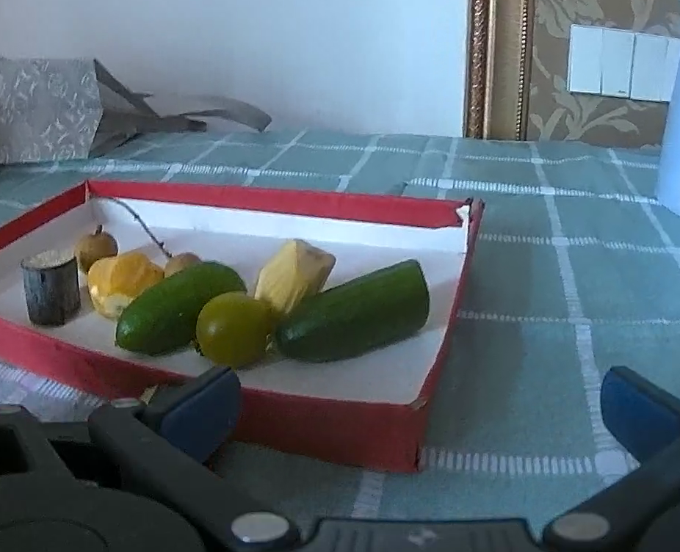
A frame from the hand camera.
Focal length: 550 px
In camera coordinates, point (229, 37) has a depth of 786 millimetres.
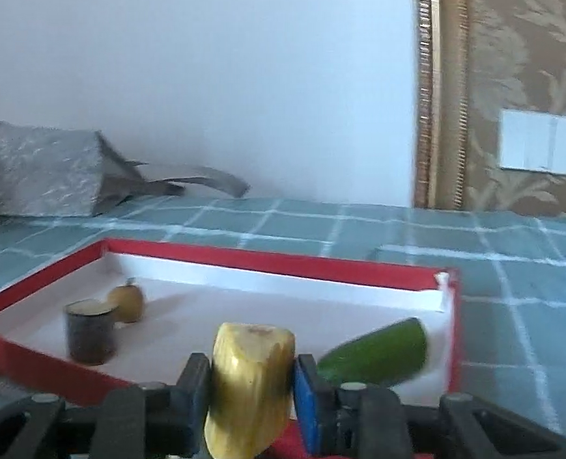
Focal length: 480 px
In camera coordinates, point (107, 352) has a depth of 296 millimetres.
